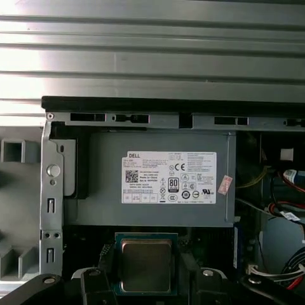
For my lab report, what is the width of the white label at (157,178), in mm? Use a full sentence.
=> To fit around the white label at (157,178), the fingers should spread 43 mm.
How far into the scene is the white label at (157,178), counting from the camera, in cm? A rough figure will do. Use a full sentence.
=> Looking through the camera, the white label at (157,178) is about 21 cm away.
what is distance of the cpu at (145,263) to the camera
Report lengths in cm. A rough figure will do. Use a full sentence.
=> The z-distance from the camera to the cpu at (145,263) is 15 cm.
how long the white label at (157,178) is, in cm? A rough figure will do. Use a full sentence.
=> The longest measurement of the white label at (157,178) is around 8 cm.
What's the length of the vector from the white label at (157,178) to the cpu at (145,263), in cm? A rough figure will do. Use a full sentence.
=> The cpu at (145,263) lies at a distance from the white label at (157,178) of about 7 cm.
